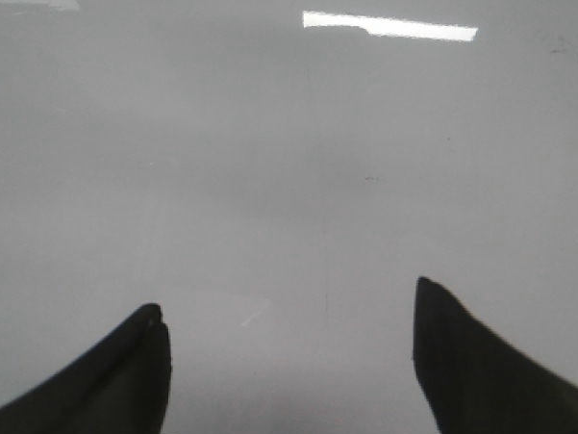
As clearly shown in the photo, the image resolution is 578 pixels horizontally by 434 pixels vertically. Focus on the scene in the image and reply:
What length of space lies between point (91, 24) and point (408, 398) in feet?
1.14

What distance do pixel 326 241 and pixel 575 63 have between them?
18.4cm

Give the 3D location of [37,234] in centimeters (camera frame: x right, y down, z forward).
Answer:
(-18.6, 1.3, 35.3)

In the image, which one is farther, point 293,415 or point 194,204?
point 293,415

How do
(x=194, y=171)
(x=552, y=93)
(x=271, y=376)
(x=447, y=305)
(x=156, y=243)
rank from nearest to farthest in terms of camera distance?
(x=447, y=305) < (x=552, y=93) < (x=194, y=171) < (x=156, y=243) < (x=271, y=376)

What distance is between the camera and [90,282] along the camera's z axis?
14.30 inches

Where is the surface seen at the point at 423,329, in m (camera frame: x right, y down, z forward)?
(0.031, 0.026, 0.112)

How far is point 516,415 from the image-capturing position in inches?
2.81

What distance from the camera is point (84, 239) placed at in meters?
0.35

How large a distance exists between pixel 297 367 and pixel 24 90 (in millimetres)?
278

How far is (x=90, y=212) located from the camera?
343mm

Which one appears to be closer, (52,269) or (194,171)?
(194,171)

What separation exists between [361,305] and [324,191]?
9.0 centimetres

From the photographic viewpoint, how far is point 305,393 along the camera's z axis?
14.91 inches

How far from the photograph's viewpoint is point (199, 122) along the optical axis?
0.31 metres

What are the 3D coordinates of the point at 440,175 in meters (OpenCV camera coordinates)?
(0.098, -0.027, 0.308)

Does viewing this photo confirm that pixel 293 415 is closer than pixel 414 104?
No

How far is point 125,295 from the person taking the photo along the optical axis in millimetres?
365

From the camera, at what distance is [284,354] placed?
1.210ft

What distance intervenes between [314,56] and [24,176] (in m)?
0.22

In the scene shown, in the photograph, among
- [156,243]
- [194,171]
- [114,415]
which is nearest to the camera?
[114,415]

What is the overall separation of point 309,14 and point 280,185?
10.8 cm

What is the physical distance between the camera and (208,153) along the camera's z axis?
1.046 ft
